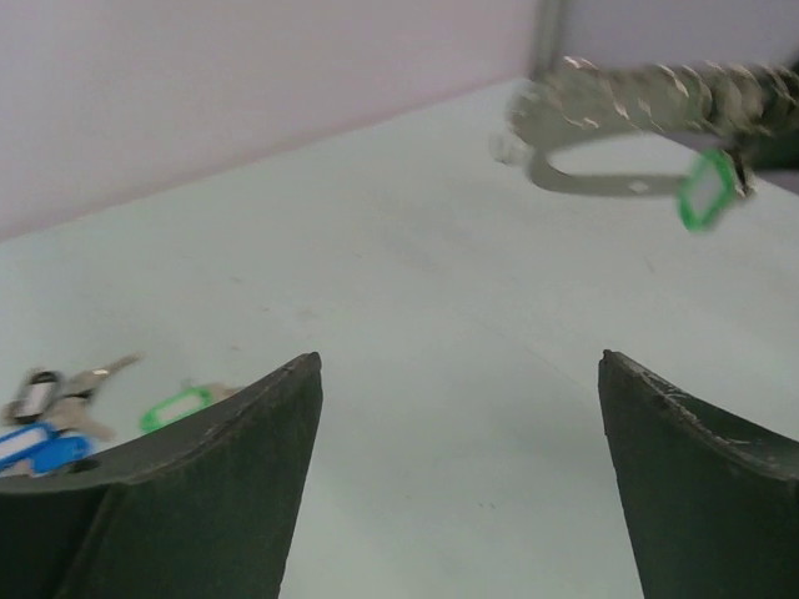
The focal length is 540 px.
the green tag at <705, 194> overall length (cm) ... 3.2
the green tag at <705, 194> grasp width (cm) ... 2.2
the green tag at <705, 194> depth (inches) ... 8.8
